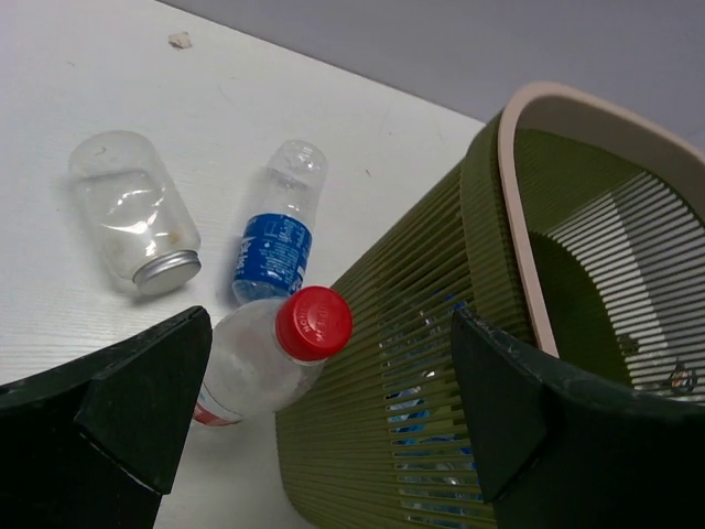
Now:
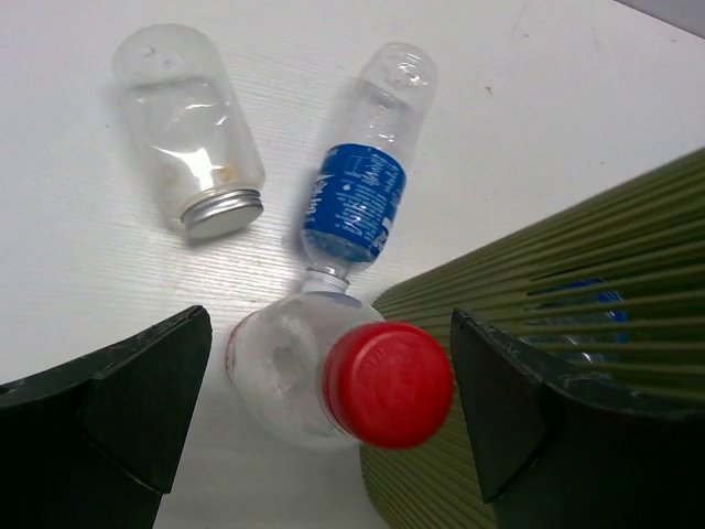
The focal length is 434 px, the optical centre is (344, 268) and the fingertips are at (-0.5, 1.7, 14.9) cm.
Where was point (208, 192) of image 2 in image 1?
[154, 255]
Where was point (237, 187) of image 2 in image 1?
[180, 249]
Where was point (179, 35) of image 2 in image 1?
[125, 138]
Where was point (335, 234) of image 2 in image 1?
[261, 280]
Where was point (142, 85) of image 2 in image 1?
[92, 176]
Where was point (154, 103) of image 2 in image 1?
[100, 191]
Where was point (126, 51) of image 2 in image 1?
[82, 150]
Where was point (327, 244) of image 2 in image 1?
[255, 290]
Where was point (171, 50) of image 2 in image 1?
[117, 149]
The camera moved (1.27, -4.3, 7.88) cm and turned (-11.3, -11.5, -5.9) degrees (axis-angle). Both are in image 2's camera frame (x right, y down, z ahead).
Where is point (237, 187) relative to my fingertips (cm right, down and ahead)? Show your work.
Same point in image 1: (180, 249)
Lens distortion: small
Corrected for the turn = (180, 249) rotated by (11.3, 11.5, 5.9) degrees = (277, 152)
Disparity in x = 277 − 237 = 40 px
Pixels from centre = 277 − 344 = -67 px
Depth = (focal length × move right − pixels from centre × move ahead) / disparity = (434 × 1.27 − (-67) × 7.88) / 40 = (551.18 − (-527.96)) / 40 = 1079.14 / 40 = 27.0 cm
Right of the camera = (x − centre x) × depth / focal length = (237 − 344) × 27.0 / 434 = -6.7 cm
Down from the camera = (y − centre y) × depth / focal length = (187 − 268) × 27.0 / 434 = -5.0 cm
Offset = (right, down, depth) − fingertips = (-6.7, -5.0, 27.0) − (-0.5, 1.7, 14.9) = (-6.2, -6.7, 12.1) cm
Between the fingers? no
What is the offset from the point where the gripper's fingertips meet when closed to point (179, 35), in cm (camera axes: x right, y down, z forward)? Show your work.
Same point in image 1: (125, 138)
Lens distortion: small
Corrected for the turn = (125, 138) rotated by (11.3, 11.5, 5.9) degrees = (231, 33)
Disparity in x = 231 − 179 = 52 px
Pixels from centre = 231 − 344 = -113 px
Depth = (focal length × move right − pixels from centre × move ahead) / disparity = (434 × 1.27 − (-113) × 7.88) / 52 = (551.18 − (-890.44)) / 52 = 1441.62 / 52 = 27.7 cm
Right of the camera ≈ -10.7 cm
Down from the camera ≈ -15.1 cm
Offset = (right, down, depth) − fingertips = (-10.7, -15.1, 27.7) − (-0.5, 1.7, 14.9) = (-10.2, -16.8, 12.8) cm
Between the fingers? no
